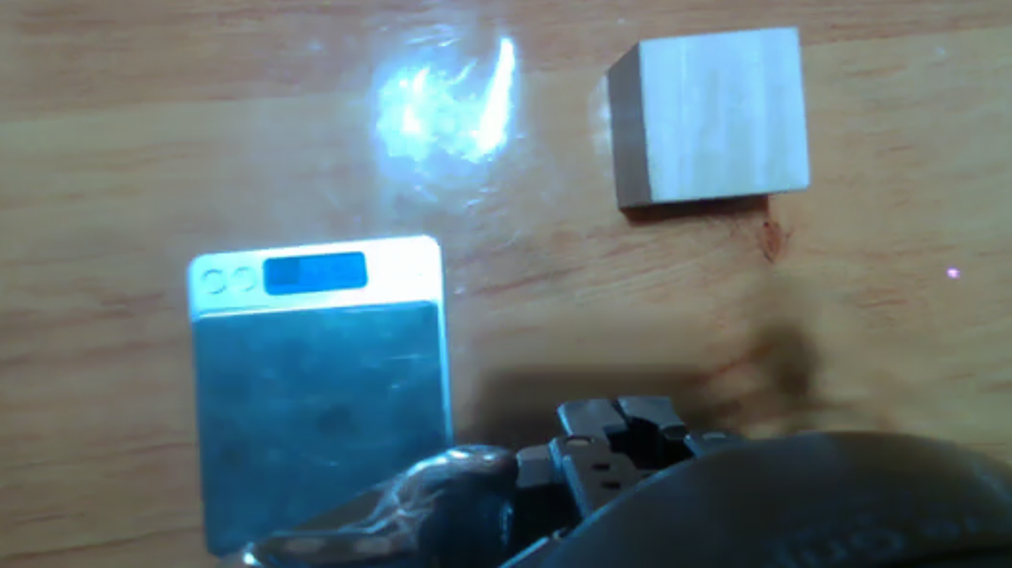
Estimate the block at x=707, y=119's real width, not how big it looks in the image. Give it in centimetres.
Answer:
7.6
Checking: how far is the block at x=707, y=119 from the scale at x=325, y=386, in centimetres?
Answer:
18.1
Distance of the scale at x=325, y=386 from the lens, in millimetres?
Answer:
352
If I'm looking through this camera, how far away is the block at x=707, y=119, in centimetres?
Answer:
30.6
